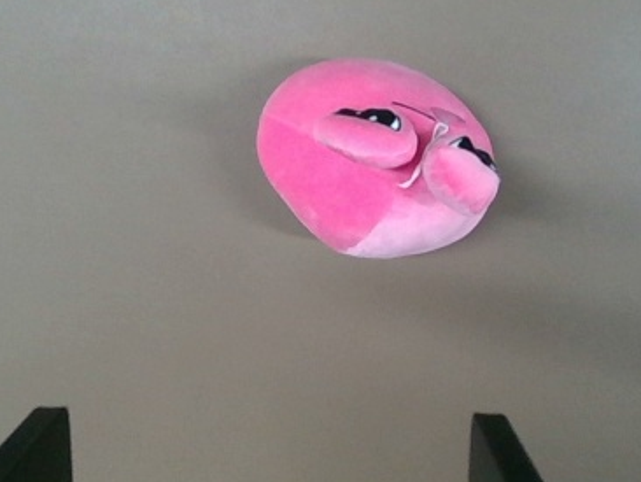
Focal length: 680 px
Input: Which way is the pink toy at (377, 158) from the fingertips, left or right, and how far?
Output: Right: 4.8 centimetres
Input: In the tool frame, what's the up-or-down component of the offset to the pink toy at (377, 158) from the tool axis?
Output: Up: 6.5 centimetres
Input: Is the gripper going to be short of the pink toy at (377, 158) even after moving 42 centimetres in the direction it points?
Output: No
